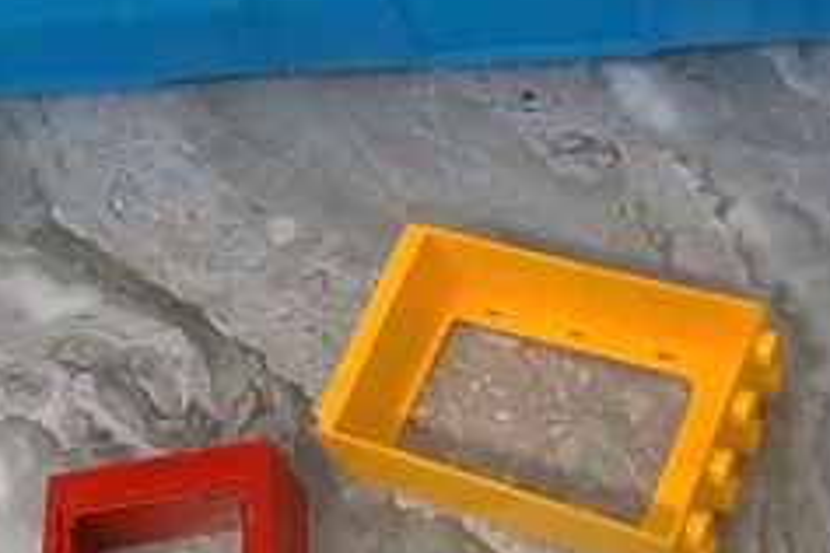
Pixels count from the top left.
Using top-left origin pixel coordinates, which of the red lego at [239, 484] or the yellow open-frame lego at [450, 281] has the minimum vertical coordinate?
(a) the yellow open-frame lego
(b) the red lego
a
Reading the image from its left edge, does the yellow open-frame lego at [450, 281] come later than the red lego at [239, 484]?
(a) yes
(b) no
a
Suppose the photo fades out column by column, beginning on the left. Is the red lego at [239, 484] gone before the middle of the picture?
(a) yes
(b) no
a
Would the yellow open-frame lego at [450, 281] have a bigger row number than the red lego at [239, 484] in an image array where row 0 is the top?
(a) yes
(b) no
b
